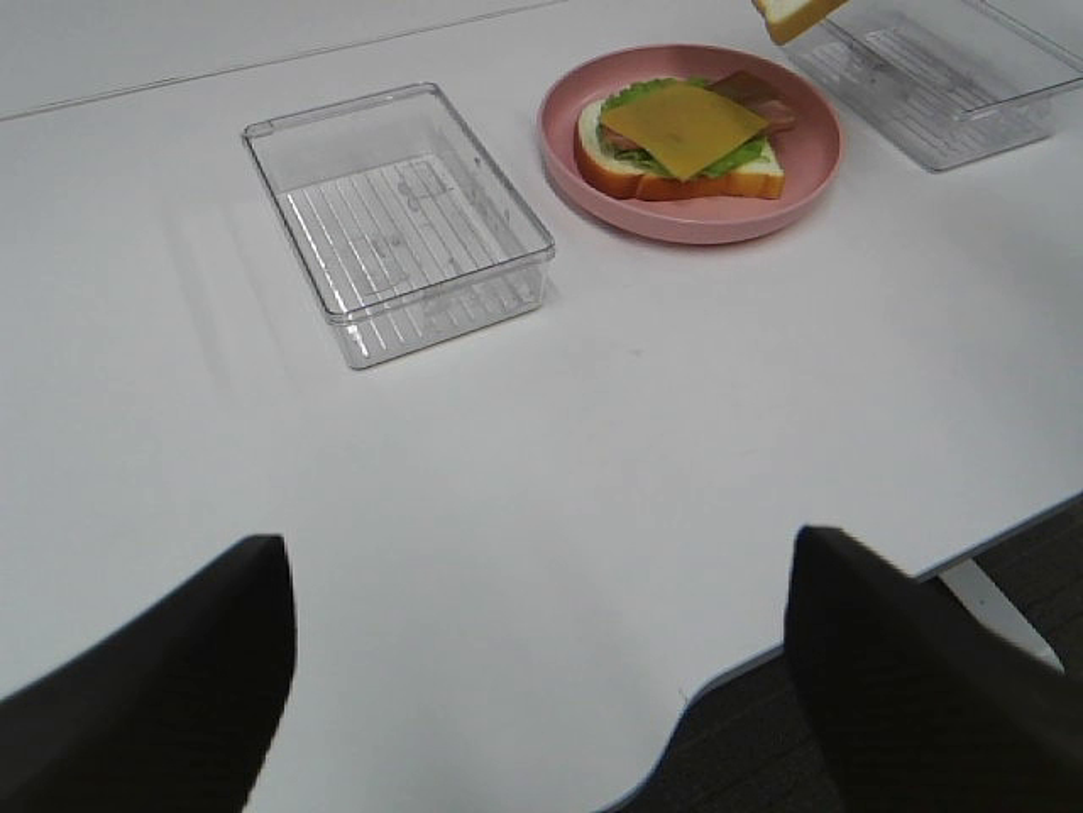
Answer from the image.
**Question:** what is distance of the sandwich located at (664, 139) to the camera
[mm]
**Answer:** The sandwich located at (664, 139) sits about 558 mm away.

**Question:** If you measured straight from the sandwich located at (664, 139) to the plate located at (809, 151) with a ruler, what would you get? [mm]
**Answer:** They're about 109 mm apart.

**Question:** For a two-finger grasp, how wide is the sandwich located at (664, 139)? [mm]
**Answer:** I'd put it at 134 mm.

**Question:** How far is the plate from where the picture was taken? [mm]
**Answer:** Depth: 586 mm.

